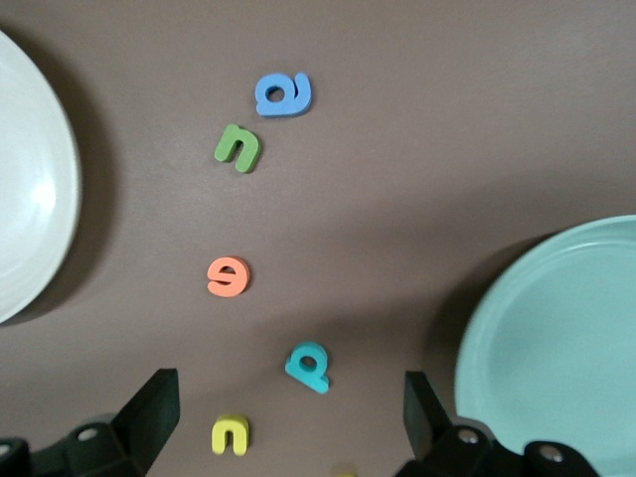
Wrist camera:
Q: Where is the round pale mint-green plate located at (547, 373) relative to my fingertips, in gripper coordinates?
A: Right: 15.7 centimeters; down: 3.5 centimeters; forward: 7.6 centimeters.
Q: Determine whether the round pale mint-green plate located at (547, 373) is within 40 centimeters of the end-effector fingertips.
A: Yes.
